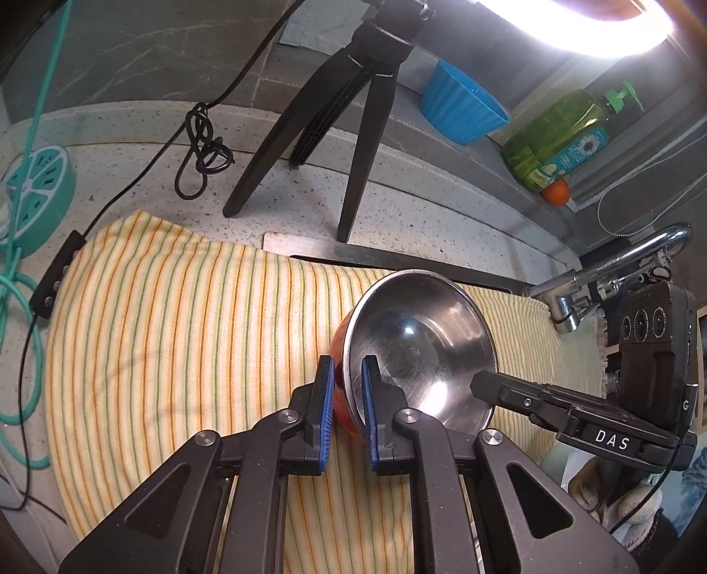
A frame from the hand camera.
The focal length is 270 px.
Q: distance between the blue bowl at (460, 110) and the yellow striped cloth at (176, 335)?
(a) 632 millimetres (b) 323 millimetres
b

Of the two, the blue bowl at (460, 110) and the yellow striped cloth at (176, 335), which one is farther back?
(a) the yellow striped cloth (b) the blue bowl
b

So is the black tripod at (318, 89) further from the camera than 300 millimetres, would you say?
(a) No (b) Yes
a

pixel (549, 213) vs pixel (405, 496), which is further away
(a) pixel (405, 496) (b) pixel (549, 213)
b

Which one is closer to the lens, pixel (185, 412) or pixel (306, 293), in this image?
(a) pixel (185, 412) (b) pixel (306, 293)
a

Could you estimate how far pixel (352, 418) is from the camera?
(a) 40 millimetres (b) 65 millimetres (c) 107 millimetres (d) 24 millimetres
c

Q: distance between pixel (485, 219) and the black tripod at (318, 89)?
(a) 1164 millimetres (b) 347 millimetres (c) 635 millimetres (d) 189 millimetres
b

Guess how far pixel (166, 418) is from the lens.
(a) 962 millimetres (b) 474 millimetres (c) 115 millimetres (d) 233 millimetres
c

